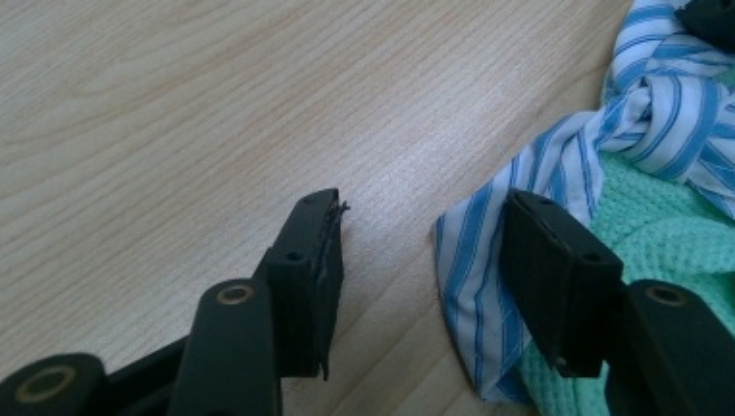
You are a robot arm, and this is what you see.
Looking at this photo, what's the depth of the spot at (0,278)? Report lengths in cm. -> Around 10.7 centimetres
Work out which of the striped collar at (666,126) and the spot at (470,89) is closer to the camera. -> The striped collar at (666,126)
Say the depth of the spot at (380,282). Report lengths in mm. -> Around 108 millimetres
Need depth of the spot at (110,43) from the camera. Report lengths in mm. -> Around 123 millimetres
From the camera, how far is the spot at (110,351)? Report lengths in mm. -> Around 103 millimetres
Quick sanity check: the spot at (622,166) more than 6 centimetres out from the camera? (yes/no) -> Yes
